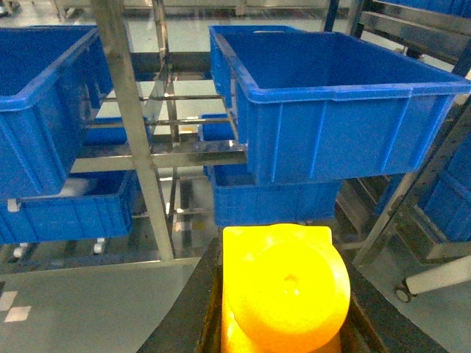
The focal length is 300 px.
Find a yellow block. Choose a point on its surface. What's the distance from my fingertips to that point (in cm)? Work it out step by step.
Where the fingertips would meet: pixel (266, 250), depth ≈ 10.0 cm
Yellow block: pixel (283, 290), depth ≈ 6.4 cm
Forward = object depth − fingertip depth = 6.4 − 10.0 = -3.6 cm
Right of the fingertips ≈ 0.1 cm
Down from the fingertips ≈ 0.1 cm
Total distance = √(forward² + right² + down²) = √((-3.6)² + 0.1² + 0.1²) = 3.6 cm
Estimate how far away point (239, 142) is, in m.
0.605
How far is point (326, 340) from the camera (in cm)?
6.5
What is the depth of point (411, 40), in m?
0.876
